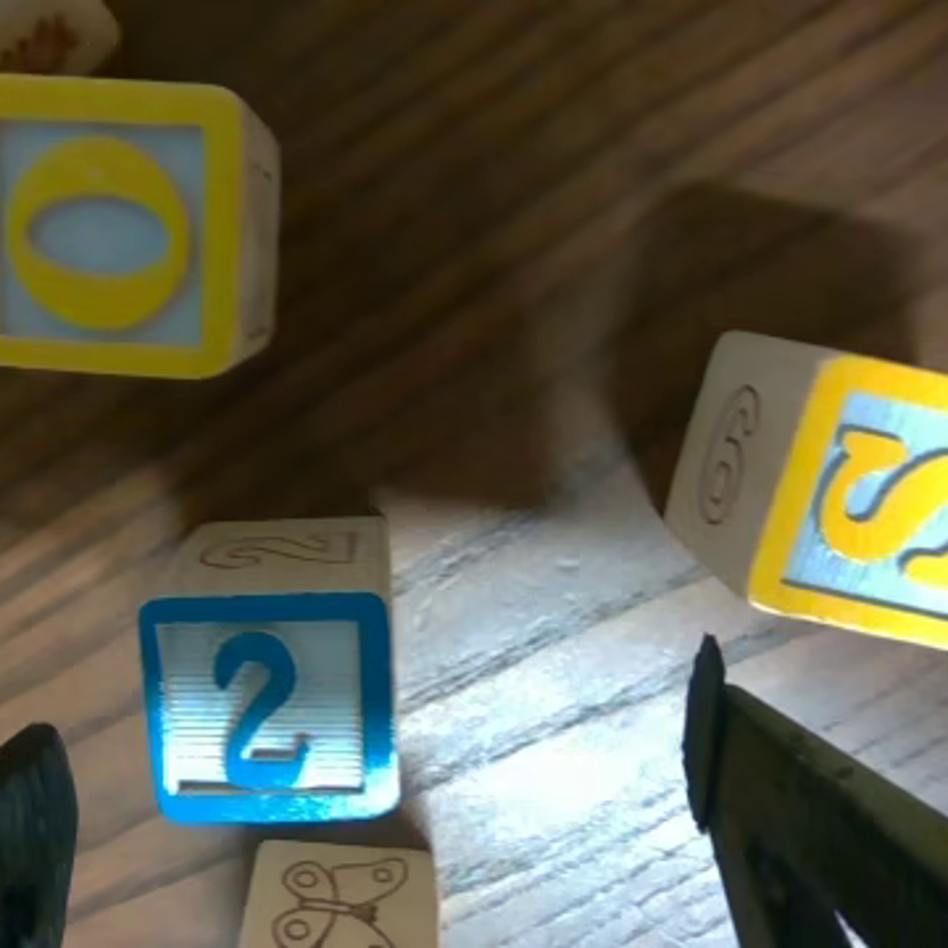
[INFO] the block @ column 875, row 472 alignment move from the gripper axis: right: 57 mm; up: 32 mm
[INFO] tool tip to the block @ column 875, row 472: 66 mm
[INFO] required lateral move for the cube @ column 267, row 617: left
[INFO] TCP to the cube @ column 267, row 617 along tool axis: 11 mm
